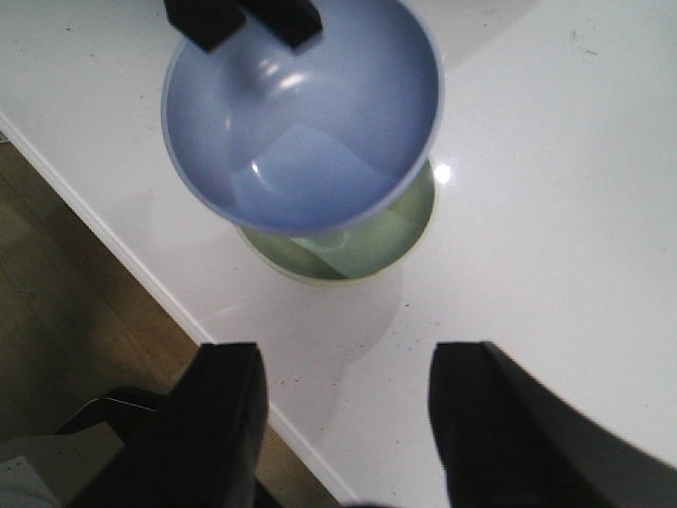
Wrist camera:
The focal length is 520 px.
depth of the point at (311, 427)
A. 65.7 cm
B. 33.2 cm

B

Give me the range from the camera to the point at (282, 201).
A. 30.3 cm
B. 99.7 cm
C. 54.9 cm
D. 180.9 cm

A

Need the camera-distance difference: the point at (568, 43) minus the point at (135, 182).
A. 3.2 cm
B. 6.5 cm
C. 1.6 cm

B

